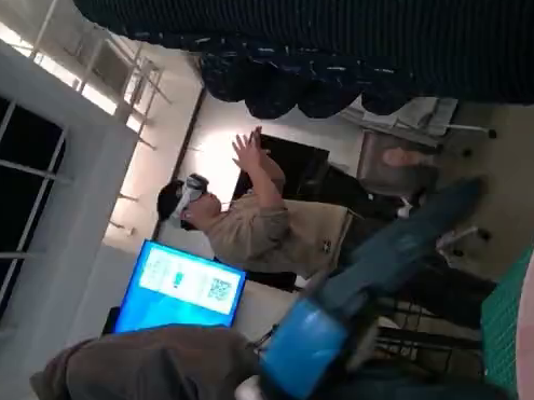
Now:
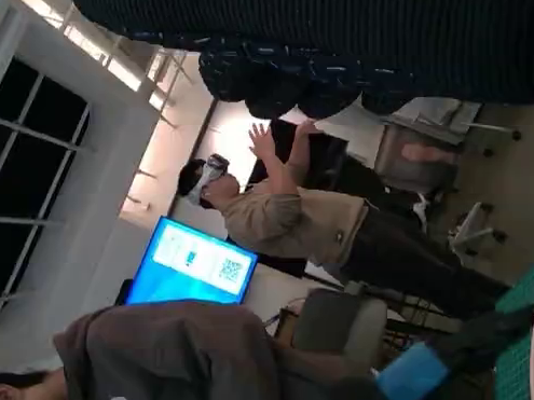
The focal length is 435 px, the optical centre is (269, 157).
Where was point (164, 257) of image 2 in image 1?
[151, 281]
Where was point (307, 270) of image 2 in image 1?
[297, 283]
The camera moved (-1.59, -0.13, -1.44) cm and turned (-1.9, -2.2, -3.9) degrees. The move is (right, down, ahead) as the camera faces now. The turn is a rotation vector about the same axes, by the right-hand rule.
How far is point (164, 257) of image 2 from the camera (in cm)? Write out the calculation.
In image 1: (151, 281)
Lens distortion: small
Without the rotation = (151, 281) rotated by (1.9, 2.2, 3.9) degrees = (162, 257)
Parallax in x = 162 - 164 = -2 px, too small to triangulate
Depth: about 322.2 cm
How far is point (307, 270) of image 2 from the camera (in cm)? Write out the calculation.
In image 1: (297, 283)
Lens distortion: small
Without the rotation = (297, 283) rotated by (1.9, 2.2, 3.9) degrees = (305, 270)
Parallax in x = 305 - 307 = -2 px, too small to triangulate
Depth: about 399.4 cm
